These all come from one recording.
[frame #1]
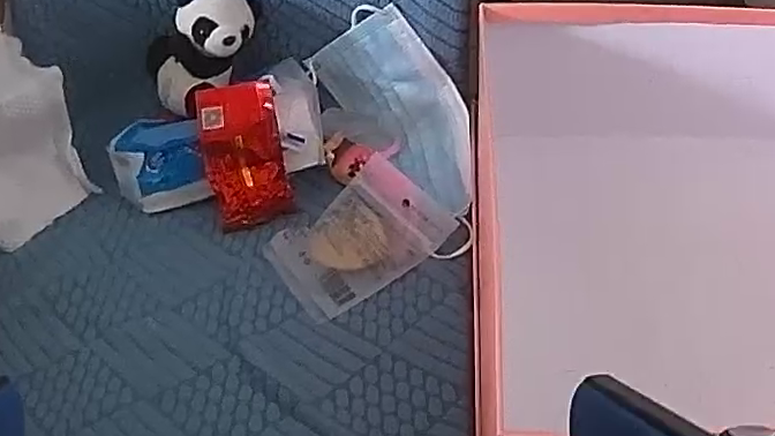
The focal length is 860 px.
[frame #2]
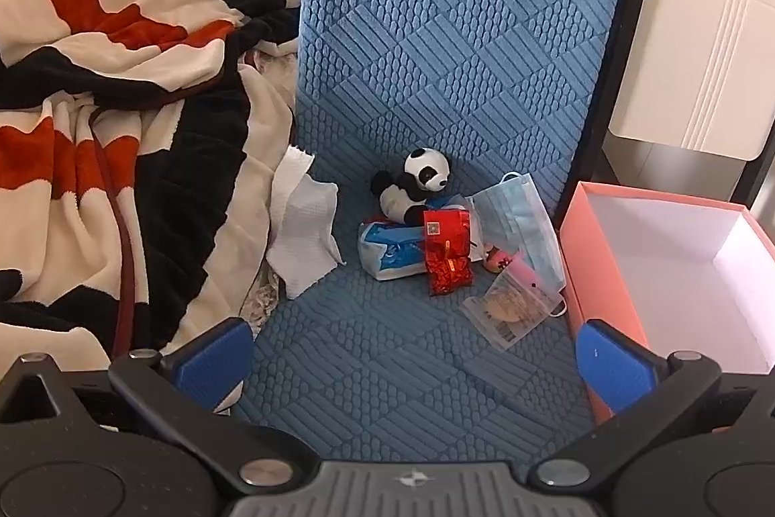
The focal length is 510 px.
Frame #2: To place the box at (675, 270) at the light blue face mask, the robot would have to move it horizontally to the left in the image.
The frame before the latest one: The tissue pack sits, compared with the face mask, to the left in the photo.
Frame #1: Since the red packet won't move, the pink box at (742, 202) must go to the left in the image to meet it.
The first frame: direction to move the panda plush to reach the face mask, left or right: right
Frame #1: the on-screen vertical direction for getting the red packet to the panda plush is up
